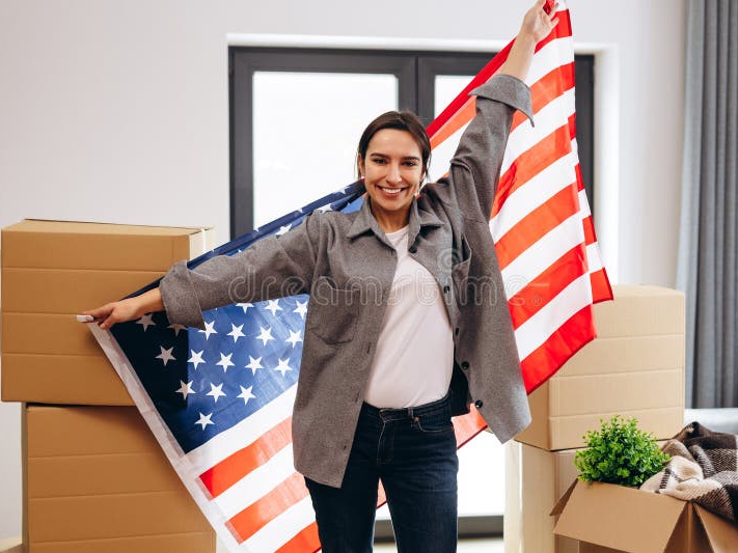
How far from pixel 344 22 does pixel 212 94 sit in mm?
546

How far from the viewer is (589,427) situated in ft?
7.48

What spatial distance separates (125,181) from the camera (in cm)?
306

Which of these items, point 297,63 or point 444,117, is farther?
point 297,63

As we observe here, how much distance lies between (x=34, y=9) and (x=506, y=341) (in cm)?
217

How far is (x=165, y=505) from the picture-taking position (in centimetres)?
200

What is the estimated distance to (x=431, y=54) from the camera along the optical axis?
10.9ft

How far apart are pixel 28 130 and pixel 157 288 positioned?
1527mm

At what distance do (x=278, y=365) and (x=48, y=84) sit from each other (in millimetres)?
1570

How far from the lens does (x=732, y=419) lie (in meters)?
3.02

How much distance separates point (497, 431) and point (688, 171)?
1888 millimetres

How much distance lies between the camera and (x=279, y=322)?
209 cm

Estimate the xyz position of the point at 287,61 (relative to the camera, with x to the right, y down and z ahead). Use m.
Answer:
(-0.31, -0.82, 3.25)

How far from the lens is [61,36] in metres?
3.01

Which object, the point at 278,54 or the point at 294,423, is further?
the point at 278,54

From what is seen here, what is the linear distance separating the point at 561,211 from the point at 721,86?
153 cm

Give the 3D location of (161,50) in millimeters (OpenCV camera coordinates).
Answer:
(-737, -803, 3040)

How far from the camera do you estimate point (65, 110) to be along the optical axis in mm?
3025

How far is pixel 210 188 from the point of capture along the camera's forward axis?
121 inches

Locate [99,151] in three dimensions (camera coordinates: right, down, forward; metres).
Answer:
(-0.96, -0.44, 3.04)

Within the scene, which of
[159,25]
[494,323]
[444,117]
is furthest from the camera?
[159,25]

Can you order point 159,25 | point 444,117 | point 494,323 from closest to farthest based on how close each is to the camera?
point 494,323 → point 444,117 → point 159,25
